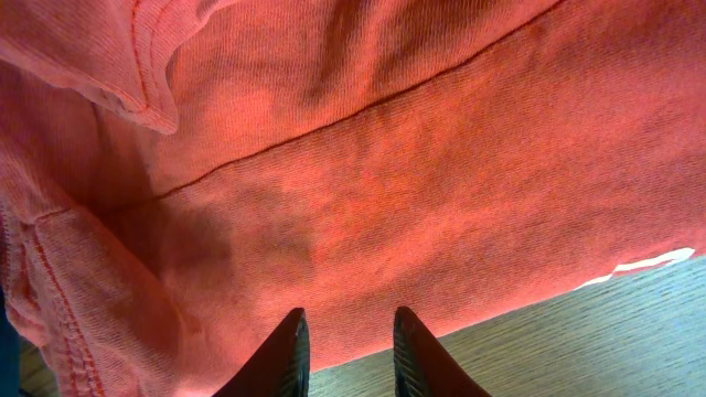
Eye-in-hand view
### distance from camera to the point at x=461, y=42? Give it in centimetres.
about 8.9 cm

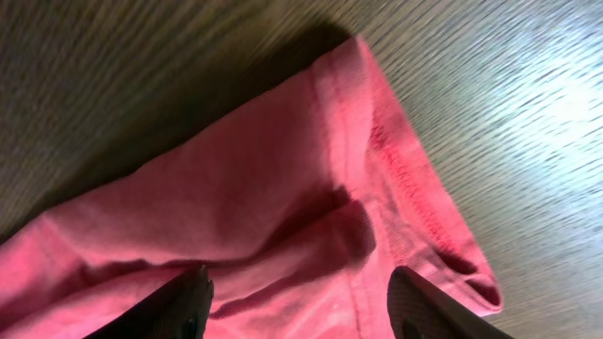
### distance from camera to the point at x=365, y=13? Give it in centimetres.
about 9.1 cm

